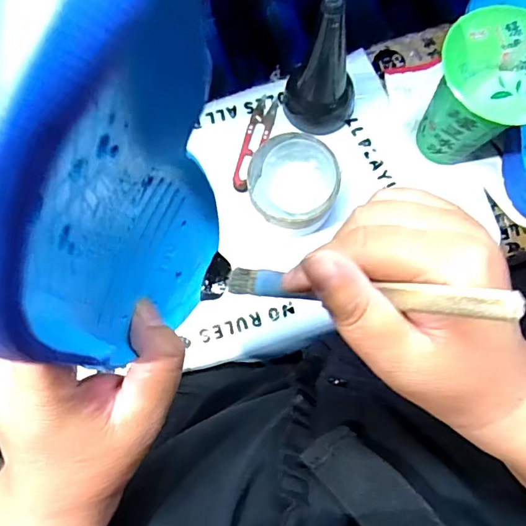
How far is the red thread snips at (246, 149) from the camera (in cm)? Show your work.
Edge pixels: (272, 98), (239, 192)
Actual size ≈ 9.9 cm
Size in the image = sqrt((272 - 239)^2 + (192 - 98)^2) = 100 px
Focal length ≈ 480 px
Depth = focal length * actual size / size in the image = 480 * 9.9 / 100 = 47.5 cm
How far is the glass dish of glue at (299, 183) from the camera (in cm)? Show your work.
Edge pixels: (296, 132), (296, 235)
Actual size ≈ 9.6 cm
Size in the image = 235 - 132 = 103 px
Depth = focal length * actual size / size in the image = 480 * 9.6 / 103 = 44.7 cm
